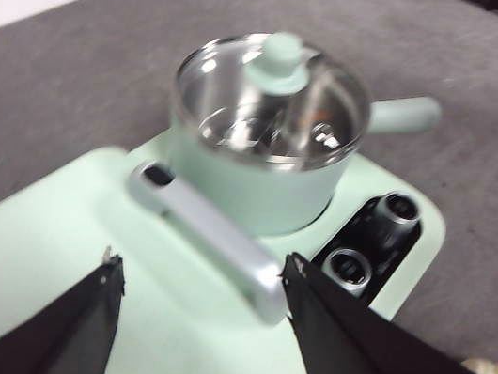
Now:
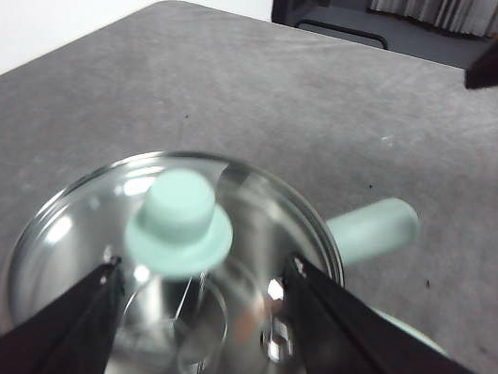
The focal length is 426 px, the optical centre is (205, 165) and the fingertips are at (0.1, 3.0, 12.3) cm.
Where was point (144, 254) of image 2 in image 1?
[257, 80]
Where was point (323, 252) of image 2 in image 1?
[362, 111]
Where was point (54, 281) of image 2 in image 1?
[201, 95]
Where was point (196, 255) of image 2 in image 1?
[285, 84]
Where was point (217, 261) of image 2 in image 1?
[294, 92]
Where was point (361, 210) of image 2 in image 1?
[399, 100]
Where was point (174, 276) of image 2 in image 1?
[270, 93]
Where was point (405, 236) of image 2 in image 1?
[425, 125]
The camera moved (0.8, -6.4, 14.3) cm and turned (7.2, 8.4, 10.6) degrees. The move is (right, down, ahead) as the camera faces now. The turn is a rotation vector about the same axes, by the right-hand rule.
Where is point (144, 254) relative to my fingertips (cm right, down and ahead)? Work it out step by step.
In image 1: (257, 80)
Lens distortion: small
Without the rotation = (257, 80) rotated by (-7.2, -8.4, -10.6) degrees = (183, 132)
Disparity in y = 132 - 254 = -122 px
Pixels from centre = 132 - 165 = -33 px
Depth = (focal length * move down - pixels from centre * move ahead) / disparity = (426 * (-6.4) - (-33) * 14.3) / (-122) = (-2726.4 - (-471.9)) / (-122) = -2254.5 / (-122) = 18.5 cm
Right of the camera = (x - centre x) * depth / focal length = (144 - 205) * 18.5 / 426 = -2.6 cm
Down from the camera = (y - centre y) * depth / focal length = (254 - 165) * 18.5 / 426 = 3.9 cm
From the fingertips = (right, down, depth) - fingertips = (-2.6, 3.9, 18.5) - (0.1, 3.0, 12.3) = (-2.7, 0.9, 6.2) cm
If I closed now, would that point be between the fingertips? no
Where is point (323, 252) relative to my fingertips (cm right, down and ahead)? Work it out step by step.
In image 1: (362, 111)
Lens distortion: small
Without the rotation = (362, 111) rotated by (-7.2, -8.4, -10.6) degrees = (286, 145)
Disparity in y = 145 - 252 = -107 px
Pixels from centre = 145 - 165 = -20 px
Depth = (focal length * move down - pixels from centre * move ahead) / disparity = (426 * (-6.4) - (-20) * 14.3) / (-107) = (-2726.4 - (-286)) / (-107) = -2440.4 / (-107) = 22.8 cm
Right of the camera = (x - centre x) * depth / focal length = (323 - 205) * 22.8 / 426 = 6.3 cm
Down from the camera = (y - centre y) * depth / focal length = (252 - 165) * 22.8 / 426 = 4.7 cm
From the fingertips = (right, down, depth) - fingertips = (6.3, 4.7, 22.8) - (0.1, 3.0, 12.3) = (6.2, 1.7, 10.5) cm
If I closed now, would that point be between the fingertips? no
